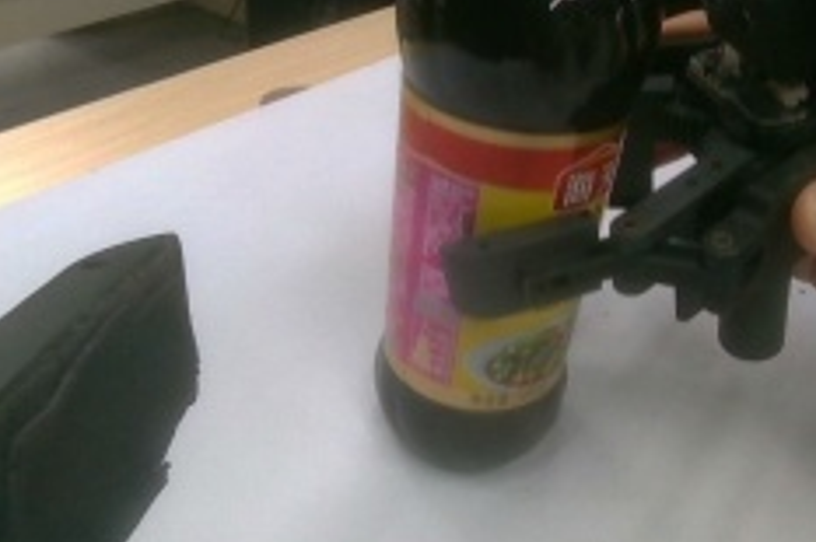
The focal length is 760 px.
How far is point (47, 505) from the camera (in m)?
0.063
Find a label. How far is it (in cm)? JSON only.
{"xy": [485, 180], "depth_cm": 18.5}
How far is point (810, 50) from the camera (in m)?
0.192
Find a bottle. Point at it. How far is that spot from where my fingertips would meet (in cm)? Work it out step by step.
Where the fingertips would meet: at (524, 260), depth ≈ 11.2 cm
Bottle: at (523, 12), depth ≈ 16.4 cm
Ahead = object depth - fingertip depth = 16.4 - 11.2 = 5.2 cm
Right of the fingertips ≈ 0.5 cm
Down from the fingertips ≈ -5.1 cm
Distance = √(ahead² + right² + down²) = √(5.2² + 0.5² + (-5.1)²) = 7.3 cm
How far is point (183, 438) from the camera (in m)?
0.255
